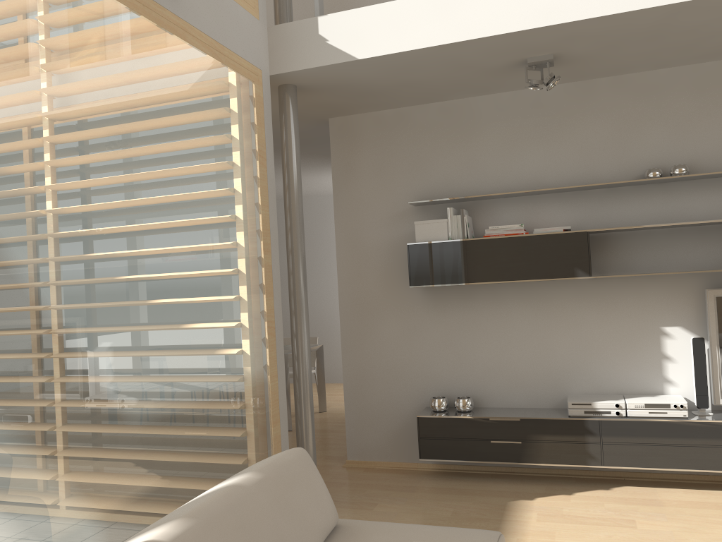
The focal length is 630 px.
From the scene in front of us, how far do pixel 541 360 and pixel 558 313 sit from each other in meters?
0.35

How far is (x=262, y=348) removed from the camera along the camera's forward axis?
3547 millimetres

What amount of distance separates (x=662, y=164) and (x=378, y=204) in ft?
6.47

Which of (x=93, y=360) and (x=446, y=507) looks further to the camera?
(x=446, y=507)

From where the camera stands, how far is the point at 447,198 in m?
4.38

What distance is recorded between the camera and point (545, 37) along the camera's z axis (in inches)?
136

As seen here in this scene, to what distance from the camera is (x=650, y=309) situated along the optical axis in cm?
414

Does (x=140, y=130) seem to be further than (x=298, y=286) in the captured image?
No

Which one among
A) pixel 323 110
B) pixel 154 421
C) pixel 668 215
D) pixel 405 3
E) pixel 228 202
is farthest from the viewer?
pixel 323 110

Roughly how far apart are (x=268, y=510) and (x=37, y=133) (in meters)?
1.46

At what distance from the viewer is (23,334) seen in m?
2.03

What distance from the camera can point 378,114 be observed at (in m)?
4.76

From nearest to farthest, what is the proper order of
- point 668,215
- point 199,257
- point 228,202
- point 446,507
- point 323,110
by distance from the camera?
point 199,257 → point 228,202 → point 446,507 → point 668,215 → point 323,110

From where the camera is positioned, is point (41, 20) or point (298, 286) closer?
point (41, 20)

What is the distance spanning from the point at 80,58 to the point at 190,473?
180 centimetres

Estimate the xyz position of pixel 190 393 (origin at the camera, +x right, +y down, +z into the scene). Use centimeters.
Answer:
(-78, 56, 286)

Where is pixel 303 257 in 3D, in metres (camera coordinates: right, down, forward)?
(-0.37, -0.08, 4.01)

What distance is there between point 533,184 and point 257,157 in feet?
6.46

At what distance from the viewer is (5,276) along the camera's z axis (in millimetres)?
1973

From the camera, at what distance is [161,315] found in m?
2.70

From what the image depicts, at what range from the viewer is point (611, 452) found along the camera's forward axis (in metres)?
3.94

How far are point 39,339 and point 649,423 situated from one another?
11.3 ft

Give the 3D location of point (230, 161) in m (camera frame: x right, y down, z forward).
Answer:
(-0.69, -0.58, 3.33)
